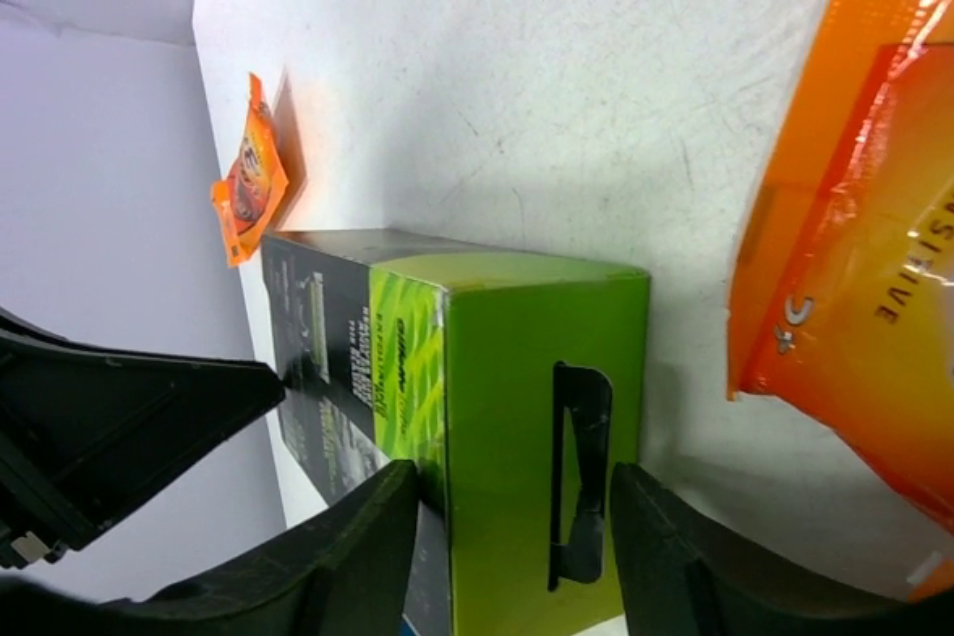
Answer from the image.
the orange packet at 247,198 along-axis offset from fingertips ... 31.7 cm
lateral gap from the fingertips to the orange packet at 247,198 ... left by 19.0 cm
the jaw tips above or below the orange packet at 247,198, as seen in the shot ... below
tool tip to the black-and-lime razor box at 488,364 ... 3.1 cm
